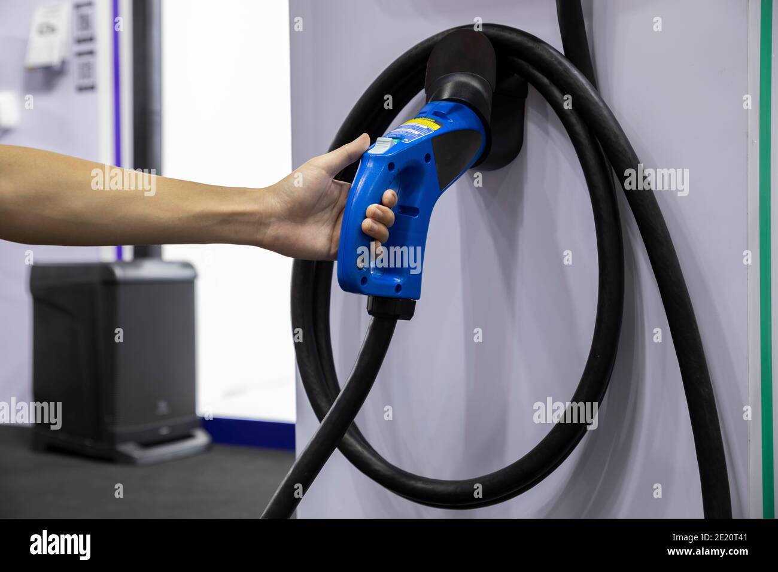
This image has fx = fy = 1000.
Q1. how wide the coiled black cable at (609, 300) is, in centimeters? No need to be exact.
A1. Just about 45 cm.

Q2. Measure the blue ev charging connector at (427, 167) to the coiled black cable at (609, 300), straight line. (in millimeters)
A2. approx 234 mm

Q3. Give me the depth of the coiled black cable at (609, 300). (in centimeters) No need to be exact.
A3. The depth is 103 cm.

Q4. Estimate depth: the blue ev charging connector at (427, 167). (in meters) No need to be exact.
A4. About 0.99 m from the camera.

